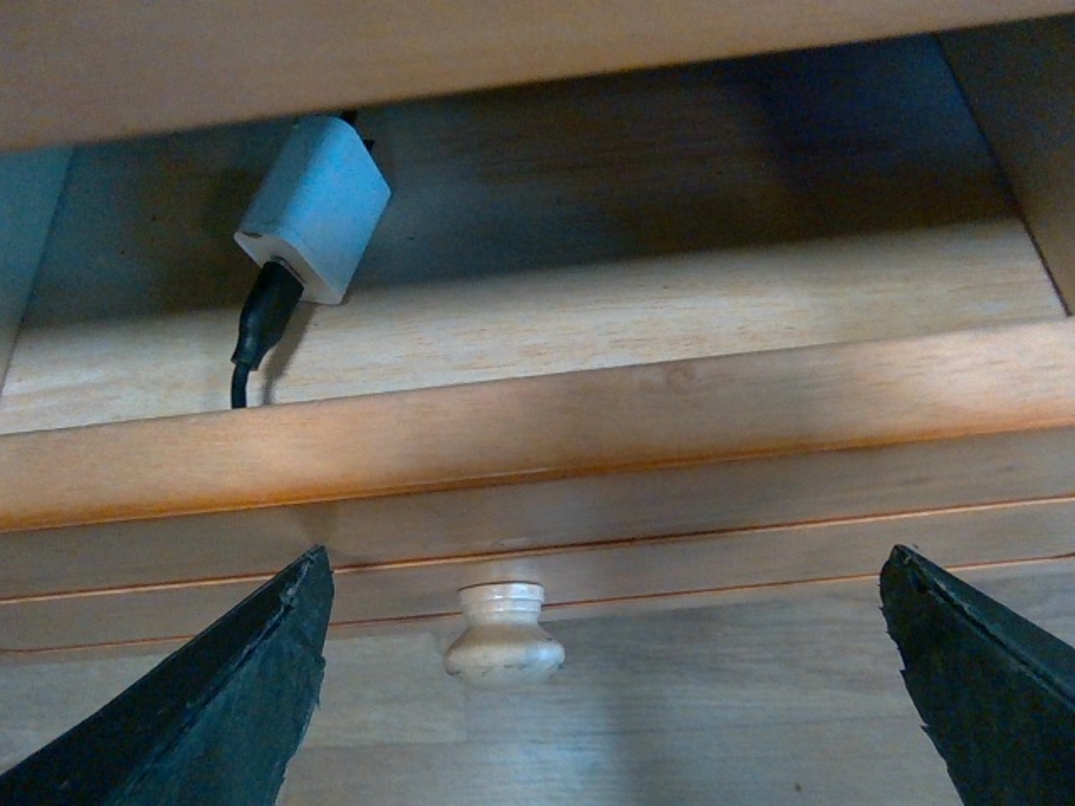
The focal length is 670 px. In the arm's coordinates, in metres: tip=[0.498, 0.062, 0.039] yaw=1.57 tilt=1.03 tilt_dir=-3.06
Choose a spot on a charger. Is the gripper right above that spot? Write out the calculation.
Charger: pixel (319, 202)
Spot straight below the gripper: (591, 560)
Gap right in the picture ≈ -0.078 m
Gap up in the picture ≈ 0.117 m
Picture right, in the arm's axes = (cos(yaw), sin(yaw)) = (cos(1.57), sin(1.57)) = (0.001, 1.000)
Picture up, in the arm's axes = (-sin(yaw), cos(yaw)) = (-1.000, 0.001)
Move = gap right × picture right + gap up × picture up = -0.078 × (0.001, 1.000) + 0.117 × (-1.000, 0.001) = (-0.117, -0.078) m
Goal = tip + move = (0.498, 0.062) + (-0.117, -0.078) = (0.381, -0.016) m
Distance to move = √((-0.117)² + (-0.078)²) = 0.141 m
Lined up (within 0.02 m)? 0.141 ≥ 0.02, so no
